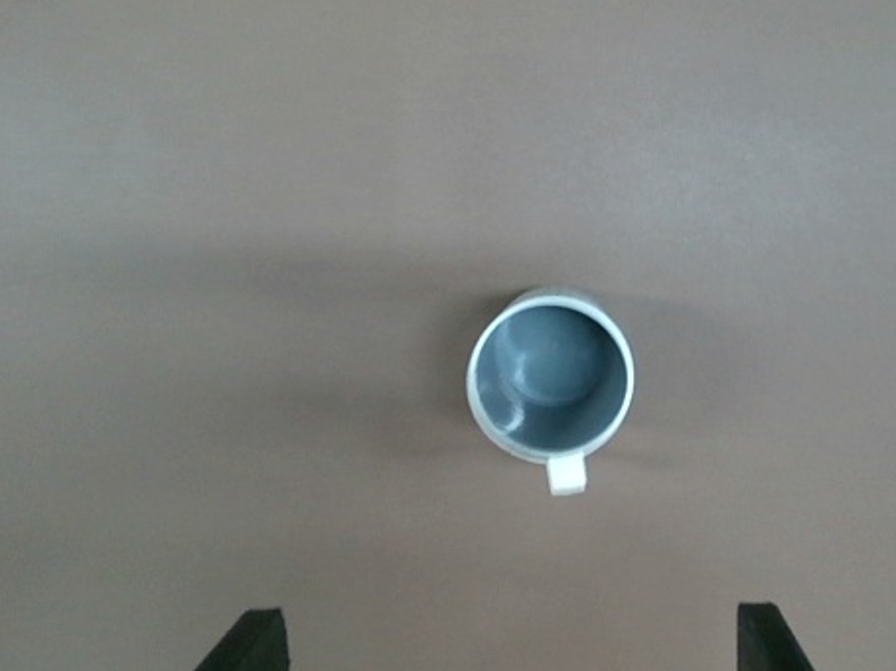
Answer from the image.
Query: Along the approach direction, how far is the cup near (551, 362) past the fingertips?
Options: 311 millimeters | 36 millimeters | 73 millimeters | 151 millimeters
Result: 311 millimeters
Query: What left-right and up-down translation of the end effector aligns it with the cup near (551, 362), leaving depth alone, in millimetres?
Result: Right 6 millimeters, then up 11 millimeters.
